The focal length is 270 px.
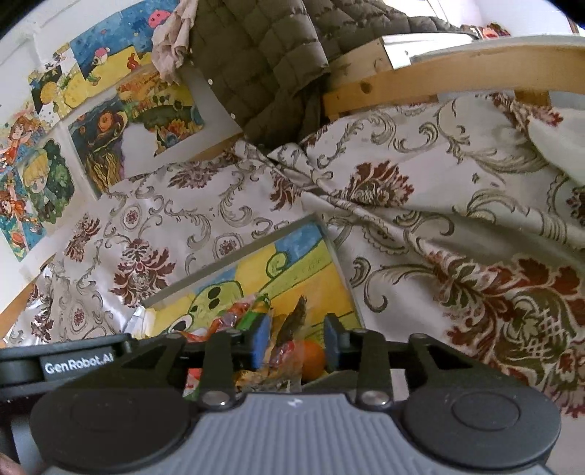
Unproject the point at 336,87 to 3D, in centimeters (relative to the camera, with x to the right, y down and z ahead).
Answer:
(9.1, -36.6, 51.2)

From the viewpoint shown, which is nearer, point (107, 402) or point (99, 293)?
point (107, 402)

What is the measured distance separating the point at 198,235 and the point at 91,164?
29.37 inches

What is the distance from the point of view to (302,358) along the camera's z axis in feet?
0.63

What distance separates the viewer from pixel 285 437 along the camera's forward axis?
0.04 meters

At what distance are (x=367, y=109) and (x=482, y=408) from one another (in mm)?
524

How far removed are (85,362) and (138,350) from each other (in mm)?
42

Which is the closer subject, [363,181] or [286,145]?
[363,181]

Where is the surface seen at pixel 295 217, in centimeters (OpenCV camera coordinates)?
(0.0, -6.4, 47.0)

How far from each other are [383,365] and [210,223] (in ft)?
1.70

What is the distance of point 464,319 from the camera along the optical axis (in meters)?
0.18

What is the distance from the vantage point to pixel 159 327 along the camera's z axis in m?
0.39

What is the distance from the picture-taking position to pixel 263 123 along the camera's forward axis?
0.69 metres

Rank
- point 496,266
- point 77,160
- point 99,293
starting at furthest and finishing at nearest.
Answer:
point 77,160 → point 99,293 → point 496,266

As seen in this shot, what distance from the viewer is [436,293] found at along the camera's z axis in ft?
0.69

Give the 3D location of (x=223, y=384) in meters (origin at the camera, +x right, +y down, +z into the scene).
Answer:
(-0.018, 0.033, 0.061)

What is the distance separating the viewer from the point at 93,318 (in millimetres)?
433

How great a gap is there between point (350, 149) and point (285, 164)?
7.58 inches

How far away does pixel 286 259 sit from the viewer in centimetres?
36.4

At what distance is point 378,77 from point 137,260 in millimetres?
595

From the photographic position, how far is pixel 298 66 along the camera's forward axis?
1.556 ft

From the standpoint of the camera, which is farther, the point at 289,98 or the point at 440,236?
the point at 289,98

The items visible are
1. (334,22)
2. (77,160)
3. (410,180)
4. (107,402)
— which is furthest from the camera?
(77,160)
